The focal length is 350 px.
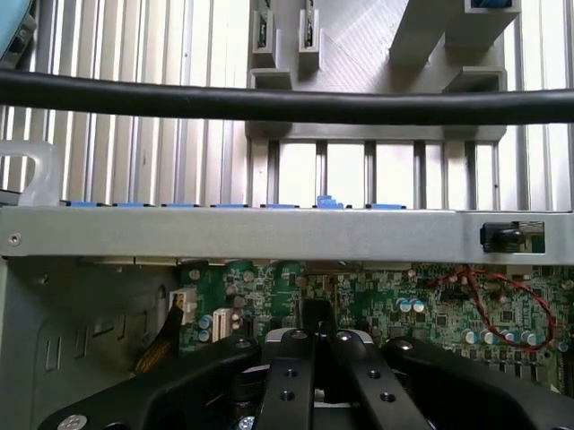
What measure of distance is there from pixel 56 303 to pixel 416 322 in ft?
0.73

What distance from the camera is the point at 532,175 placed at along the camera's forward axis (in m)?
0.28

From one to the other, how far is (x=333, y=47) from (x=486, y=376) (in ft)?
0.89

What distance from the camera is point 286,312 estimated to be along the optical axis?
263 millimetres

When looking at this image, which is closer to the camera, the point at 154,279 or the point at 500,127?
the point at 154,279

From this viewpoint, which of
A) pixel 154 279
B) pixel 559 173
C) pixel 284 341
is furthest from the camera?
pixel 559 173

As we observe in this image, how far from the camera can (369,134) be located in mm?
284

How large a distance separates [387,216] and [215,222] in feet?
0.18

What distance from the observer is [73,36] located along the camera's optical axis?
1.021 ft

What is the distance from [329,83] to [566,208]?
0.692ft

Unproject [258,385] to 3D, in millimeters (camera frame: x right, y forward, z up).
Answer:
(-8, 104, -49)

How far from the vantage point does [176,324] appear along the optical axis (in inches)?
8.44

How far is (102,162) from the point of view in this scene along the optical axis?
29.9 centimetres

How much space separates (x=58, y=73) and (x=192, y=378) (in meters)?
0.33

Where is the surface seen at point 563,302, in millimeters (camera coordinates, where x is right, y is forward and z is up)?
(197, 247, -59)

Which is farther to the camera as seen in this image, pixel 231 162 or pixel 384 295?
pixel 231 162

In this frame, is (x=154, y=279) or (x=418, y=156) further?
(x=418, y=156)

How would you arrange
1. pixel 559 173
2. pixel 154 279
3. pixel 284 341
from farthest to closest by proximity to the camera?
1. pixel 559 173
2. pixel 154 279
3. pixel 284 341

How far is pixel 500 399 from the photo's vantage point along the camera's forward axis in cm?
8.0

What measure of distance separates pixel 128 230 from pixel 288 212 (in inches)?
2.10

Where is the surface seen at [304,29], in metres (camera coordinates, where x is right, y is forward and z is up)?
(0.014, 0.269, 0.146)

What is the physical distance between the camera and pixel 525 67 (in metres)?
0.29

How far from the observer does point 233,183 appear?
0.957 feet
